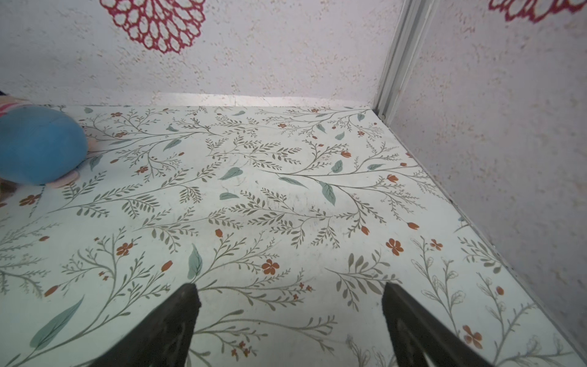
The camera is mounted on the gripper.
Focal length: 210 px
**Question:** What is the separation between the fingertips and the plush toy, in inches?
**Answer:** 12.2in

